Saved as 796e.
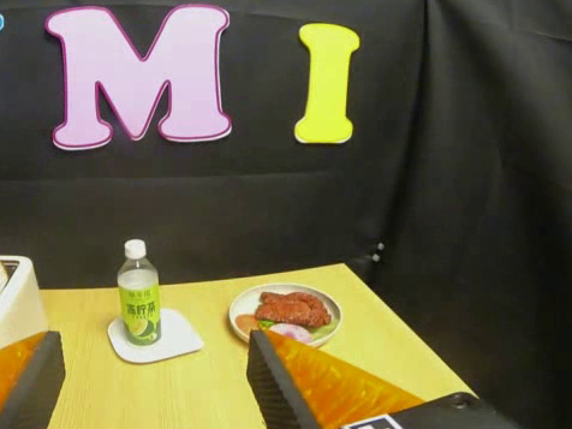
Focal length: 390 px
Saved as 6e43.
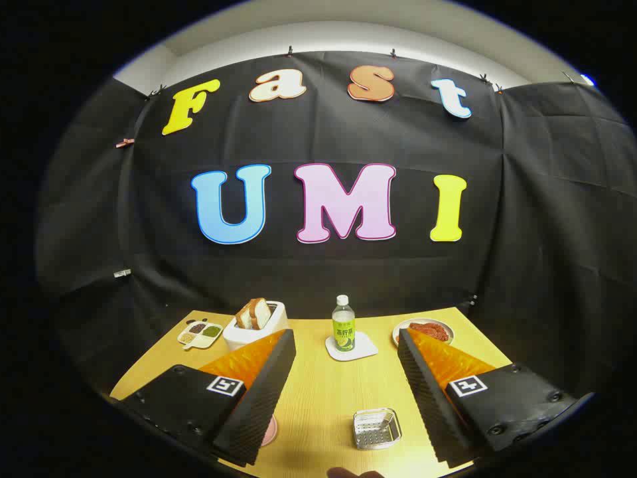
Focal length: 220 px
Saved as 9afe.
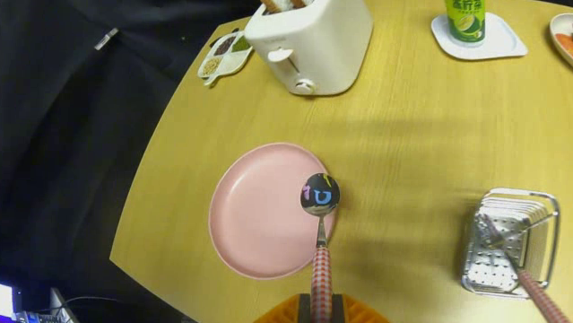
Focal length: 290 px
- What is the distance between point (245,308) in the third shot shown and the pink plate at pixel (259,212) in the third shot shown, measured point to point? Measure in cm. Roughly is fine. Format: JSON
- {"value_cm": 17}
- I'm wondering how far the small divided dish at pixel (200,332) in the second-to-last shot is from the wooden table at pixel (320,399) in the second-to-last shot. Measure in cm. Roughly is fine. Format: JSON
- {"value_cm": 54}
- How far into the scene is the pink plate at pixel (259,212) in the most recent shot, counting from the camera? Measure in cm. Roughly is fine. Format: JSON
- {"value_cm": 42}
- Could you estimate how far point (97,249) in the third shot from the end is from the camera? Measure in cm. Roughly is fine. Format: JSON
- {"value_cm": 77}
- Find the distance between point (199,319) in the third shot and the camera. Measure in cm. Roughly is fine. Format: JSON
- {"value_cm": 41}
